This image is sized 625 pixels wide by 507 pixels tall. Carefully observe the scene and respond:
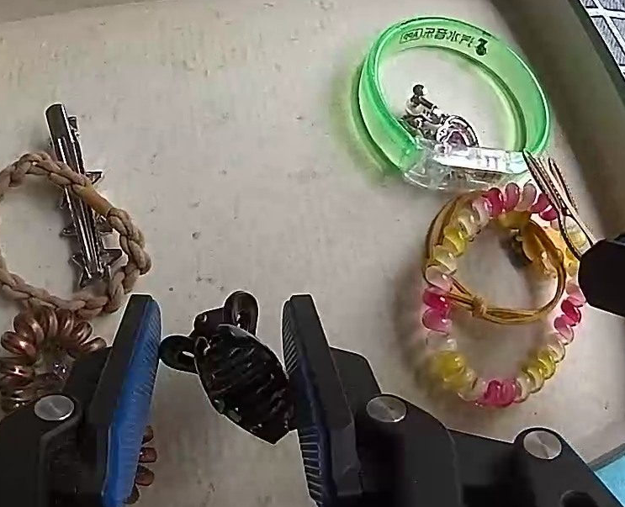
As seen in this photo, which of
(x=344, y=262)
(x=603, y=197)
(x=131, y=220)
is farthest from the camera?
(x=603, y=197)

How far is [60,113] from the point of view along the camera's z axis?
0.488 feet

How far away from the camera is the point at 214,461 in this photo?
140mm

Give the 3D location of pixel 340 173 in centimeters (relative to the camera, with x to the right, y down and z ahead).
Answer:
(1.0, -2.7, 17.4)

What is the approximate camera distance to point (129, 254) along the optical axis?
0.142m

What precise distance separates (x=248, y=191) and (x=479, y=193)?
76 millimetres

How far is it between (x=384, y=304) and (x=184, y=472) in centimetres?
7.9

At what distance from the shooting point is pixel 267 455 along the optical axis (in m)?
0.144

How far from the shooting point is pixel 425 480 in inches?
2.78

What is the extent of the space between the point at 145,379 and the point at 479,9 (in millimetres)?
212

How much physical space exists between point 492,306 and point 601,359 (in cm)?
5.8

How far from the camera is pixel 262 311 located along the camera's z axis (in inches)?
6.11

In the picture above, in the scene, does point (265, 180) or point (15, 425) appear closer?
point (15, 425)

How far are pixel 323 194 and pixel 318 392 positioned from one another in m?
0.091

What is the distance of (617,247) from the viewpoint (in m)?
0.125

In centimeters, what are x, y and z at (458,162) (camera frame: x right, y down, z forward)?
(4.9, -2.9, 16.8)

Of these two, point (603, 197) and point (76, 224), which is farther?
point (603, 197)

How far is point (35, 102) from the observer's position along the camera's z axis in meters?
0.164

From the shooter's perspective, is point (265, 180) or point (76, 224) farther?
point (265, 180)

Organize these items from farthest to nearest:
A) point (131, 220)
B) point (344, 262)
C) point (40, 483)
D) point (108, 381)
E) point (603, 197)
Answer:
point (603, 197)
point (344, 262)
point (131, 220)
point (108, 381)
point (40, 483)

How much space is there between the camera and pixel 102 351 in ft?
0.316

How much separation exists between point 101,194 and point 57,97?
52 mm

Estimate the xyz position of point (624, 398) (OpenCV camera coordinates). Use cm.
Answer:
(12.2, 5.9, 16.9)
